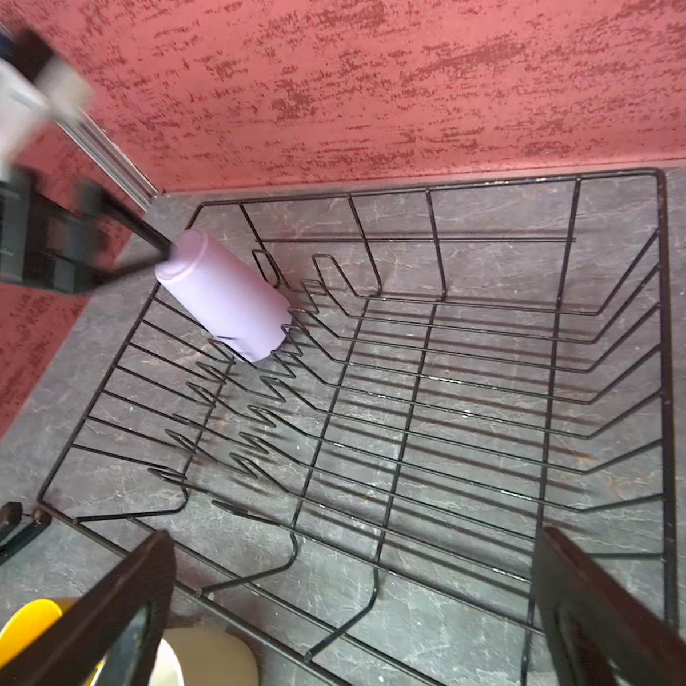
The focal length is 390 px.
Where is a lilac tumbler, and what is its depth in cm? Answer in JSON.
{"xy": [223, 291], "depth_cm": 36.7}
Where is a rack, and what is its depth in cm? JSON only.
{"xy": [352, 475], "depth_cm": 36.4}
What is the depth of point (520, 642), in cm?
26.8
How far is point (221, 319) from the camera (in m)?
0.381
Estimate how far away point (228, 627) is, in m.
0.342
